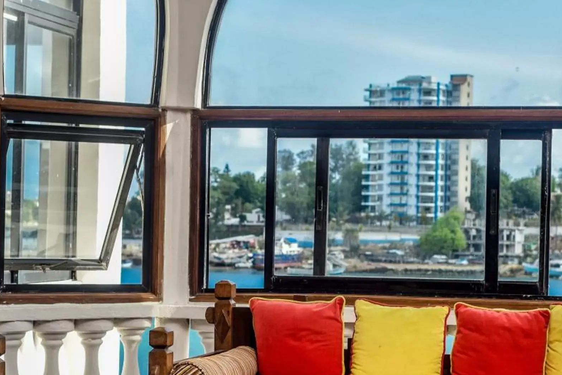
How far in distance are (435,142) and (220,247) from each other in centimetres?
124

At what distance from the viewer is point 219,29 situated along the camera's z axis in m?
6.10

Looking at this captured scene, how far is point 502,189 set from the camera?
19.0ft

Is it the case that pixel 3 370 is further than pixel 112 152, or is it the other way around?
pixel 112 152

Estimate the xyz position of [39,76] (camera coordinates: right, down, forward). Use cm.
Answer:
(-116, -53, 568)

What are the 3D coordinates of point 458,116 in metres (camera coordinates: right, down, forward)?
(0.89, -0.36, 5.80)

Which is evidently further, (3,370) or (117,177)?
(117,177)

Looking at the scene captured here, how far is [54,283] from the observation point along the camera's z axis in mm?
5720

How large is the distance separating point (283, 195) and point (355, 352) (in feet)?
3.55

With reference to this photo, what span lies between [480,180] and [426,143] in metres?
0.33

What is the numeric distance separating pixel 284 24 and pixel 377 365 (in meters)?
1.90

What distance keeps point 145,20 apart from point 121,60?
247 mm

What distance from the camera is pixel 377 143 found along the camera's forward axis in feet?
19.6

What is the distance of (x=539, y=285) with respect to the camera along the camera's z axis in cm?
572

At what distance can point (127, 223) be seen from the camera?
596 cm

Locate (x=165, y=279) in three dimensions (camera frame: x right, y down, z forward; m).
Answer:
(-0.59, 0.47, 5.96)

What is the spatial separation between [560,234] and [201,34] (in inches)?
81.8

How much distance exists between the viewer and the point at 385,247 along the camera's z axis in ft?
19.6

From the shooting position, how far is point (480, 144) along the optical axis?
582 centimetres

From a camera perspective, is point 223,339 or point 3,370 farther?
point 223,339

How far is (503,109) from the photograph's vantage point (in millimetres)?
5750
